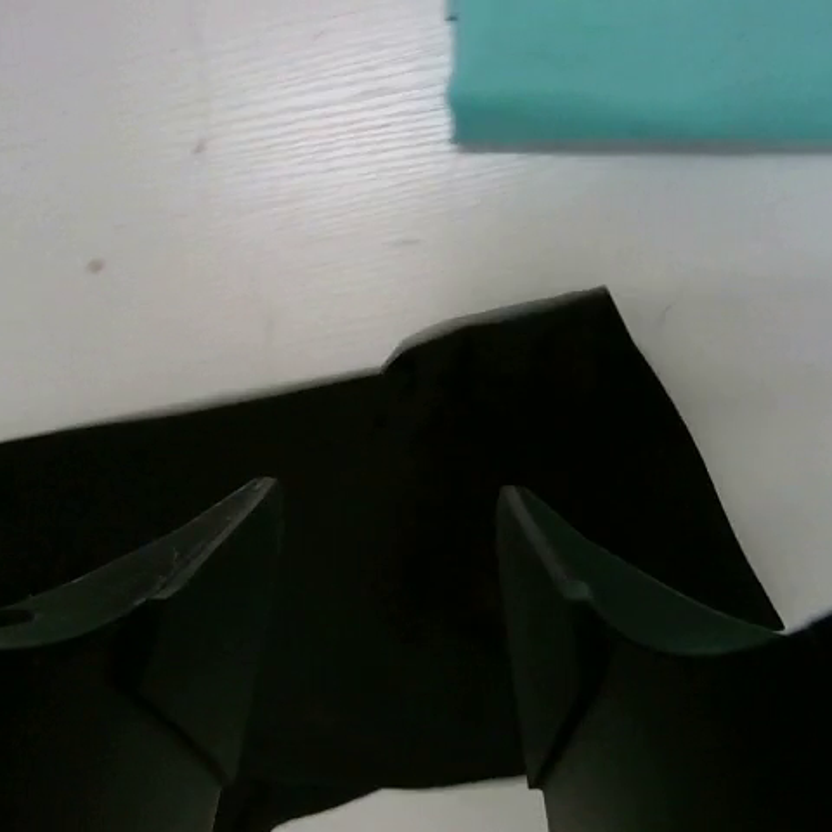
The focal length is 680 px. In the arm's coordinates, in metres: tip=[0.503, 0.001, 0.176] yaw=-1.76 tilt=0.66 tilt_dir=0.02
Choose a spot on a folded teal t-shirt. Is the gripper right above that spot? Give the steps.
Folded teal t-shirt: at (713, 70)
Spot straight below the gripper: (460, 380)
Error right in the image ≈ 0.088 m
Error up in the image ≈ 0.118 m
Image right, in the arm's axes = (cos(yaw), sin(yaw)) = (cos(-1.76), sin(-1.76)) = (-0.188, -0.982)
Image up, in the arm's axes = (-sin(yaw), cos(yaw)) = (0.982, -0.188)
Move = error right × image right + error up × image up = 0.088 × (-0.188, -0.982) + 0.118 × (0.982, -0.188) = (0.099, -0.109) m
Goal = tip + move = (0.503, 0.001) + (0.099, -0.109) = (0.602, -0.108) m
Distance to move = √(0.099² + (-0.109)²) = 0.147 m
Lined up (within 0.02 m)? 0.147 ≥ 0.02, so no
